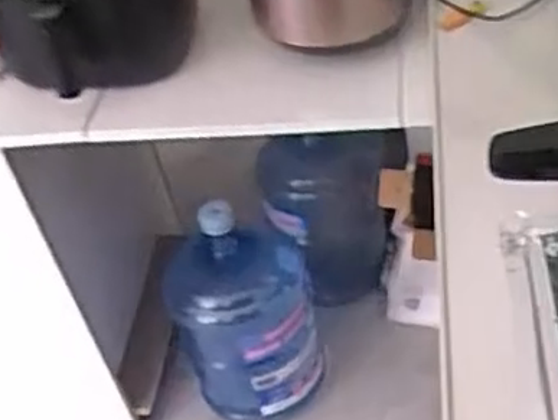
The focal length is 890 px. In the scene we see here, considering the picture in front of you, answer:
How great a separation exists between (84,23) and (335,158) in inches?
23.49

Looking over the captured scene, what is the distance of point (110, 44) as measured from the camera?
1.25 meters

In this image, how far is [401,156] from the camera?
63.82 inches

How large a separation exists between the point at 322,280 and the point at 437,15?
0.77 meters

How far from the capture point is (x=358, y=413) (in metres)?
1.86

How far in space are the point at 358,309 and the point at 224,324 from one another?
44.4 cm

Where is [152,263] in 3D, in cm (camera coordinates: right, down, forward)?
(-26.9, 11.5, 201.5)

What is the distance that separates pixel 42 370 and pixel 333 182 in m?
0.62

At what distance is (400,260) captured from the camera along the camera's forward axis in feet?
5.86

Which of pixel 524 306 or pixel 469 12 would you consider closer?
pixel 524 306

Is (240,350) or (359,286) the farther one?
(359,286)

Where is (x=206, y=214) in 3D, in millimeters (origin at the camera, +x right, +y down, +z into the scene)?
(-116, 6, 1518)

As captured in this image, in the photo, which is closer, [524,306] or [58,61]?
[524,306]

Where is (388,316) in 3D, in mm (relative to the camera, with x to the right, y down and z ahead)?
(231, 224, 1868)

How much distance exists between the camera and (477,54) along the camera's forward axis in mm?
1268

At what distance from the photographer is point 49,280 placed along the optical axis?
1.51 metres

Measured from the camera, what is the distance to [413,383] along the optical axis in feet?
6.01

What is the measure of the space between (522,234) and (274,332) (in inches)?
30.23

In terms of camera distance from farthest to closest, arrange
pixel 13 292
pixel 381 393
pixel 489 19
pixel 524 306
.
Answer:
1. pixel 381 393
2. pixel 13 292
3. pixel 489 19
4. pixel 524 306

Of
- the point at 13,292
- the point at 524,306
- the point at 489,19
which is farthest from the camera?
the point at 13,292

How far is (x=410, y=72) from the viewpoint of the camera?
1241mm

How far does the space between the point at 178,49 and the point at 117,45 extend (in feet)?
0.28

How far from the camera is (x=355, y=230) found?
181.9 cm
